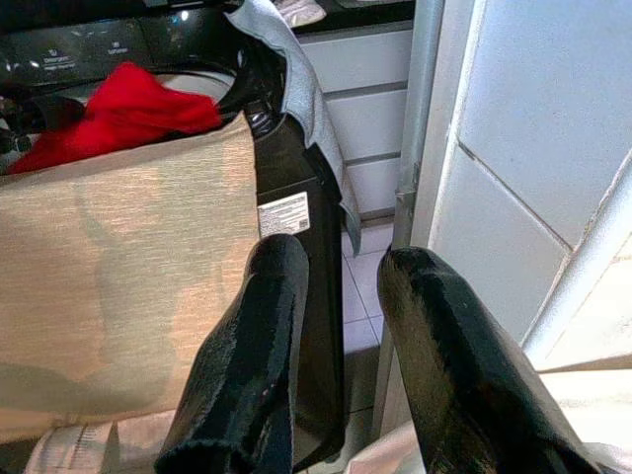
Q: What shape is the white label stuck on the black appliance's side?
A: Rectangular
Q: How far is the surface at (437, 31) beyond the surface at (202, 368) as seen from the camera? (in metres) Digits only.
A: 0.195
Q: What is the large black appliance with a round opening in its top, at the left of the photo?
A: A top-loading washing machine
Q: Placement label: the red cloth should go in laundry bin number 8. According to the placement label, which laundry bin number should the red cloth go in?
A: The red cloth should go in laundry bin number 8.
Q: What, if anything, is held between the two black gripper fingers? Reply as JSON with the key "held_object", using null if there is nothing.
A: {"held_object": null}
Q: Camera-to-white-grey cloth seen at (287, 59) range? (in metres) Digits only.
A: 0.367
